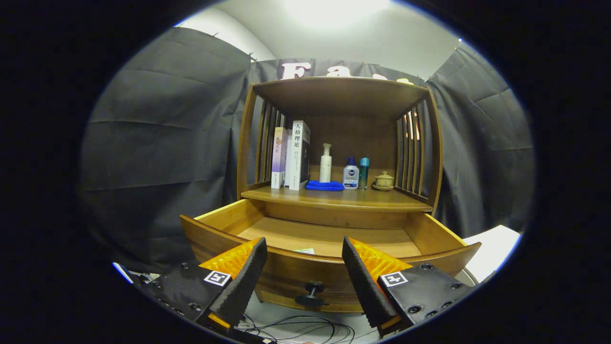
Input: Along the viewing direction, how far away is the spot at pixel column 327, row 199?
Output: It's roughly 41.3 centimeters from the lens.
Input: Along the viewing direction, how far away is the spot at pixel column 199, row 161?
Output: It's roughly 73.2 centimeters from the lens.
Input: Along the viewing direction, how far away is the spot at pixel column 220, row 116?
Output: It's roughly 84.2 centimeters from the lens.
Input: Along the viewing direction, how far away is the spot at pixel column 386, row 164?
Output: It's roughly 65.9 centimeters from the lens.
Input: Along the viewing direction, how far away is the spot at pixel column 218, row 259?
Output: It's roughly 8.7 centimeters from the lens.
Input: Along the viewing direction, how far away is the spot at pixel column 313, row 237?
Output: It's roughly 40.0 centimeters from the lens.
